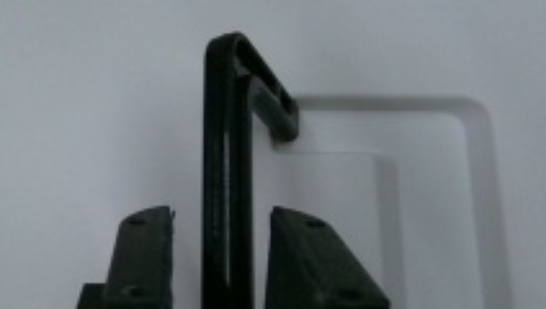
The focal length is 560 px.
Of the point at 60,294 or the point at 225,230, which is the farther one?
the point at 60,294

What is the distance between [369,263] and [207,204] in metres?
0.063

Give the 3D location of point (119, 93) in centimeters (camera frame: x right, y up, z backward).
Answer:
(-4.3, 1.7, -15.6)

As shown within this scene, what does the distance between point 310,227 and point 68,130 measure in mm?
86

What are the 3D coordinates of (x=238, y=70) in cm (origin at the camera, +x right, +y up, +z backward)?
(-0.8, 1.7, -12.0)

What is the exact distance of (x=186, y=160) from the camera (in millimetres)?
152

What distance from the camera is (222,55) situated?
119 mm

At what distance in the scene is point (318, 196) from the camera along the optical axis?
157 millimetres

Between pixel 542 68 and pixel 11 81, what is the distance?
15.0cm

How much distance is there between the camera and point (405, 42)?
174mm

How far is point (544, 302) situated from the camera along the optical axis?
0.508ft

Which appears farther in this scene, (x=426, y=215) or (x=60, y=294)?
(x=426, y=215)

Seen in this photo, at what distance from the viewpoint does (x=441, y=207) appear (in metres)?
0.164

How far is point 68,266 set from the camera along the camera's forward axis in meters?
0.138

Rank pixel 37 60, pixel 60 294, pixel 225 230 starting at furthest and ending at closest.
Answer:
1. pixel 37 60
2. pixel 60 294
3. pixel 225 230

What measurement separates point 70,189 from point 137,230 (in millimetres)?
59

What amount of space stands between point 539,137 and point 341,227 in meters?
0.060

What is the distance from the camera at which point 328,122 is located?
0.546 ft

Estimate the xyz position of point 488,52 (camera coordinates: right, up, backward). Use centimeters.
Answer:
(5.9, 2.8, -17.6)

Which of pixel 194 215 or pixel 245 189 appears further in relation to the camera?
pixel 194 215

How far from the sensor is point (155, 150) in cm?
15.2

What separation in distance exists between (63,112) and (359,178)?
85 millimetres

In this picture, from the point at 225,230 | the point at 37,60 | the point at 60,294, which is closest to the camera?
the point at 225,230
